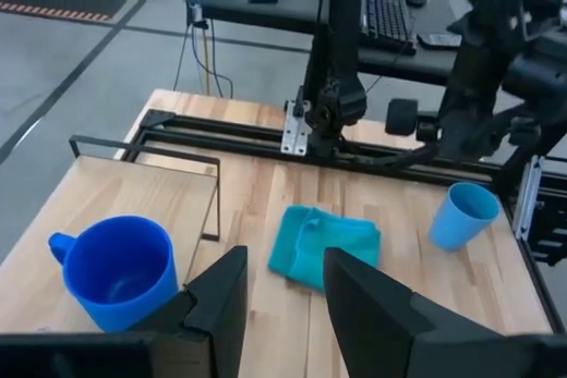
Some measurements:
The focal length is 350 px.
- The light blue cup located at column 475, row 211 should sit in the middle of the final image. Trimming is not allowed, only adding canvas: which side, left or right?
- right
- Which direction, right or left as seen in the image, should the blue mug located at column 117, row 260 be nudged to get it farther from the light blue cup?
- left
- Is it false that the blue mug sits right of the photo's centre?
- yes
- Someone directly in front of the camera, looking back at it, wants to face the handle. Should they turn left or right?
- right
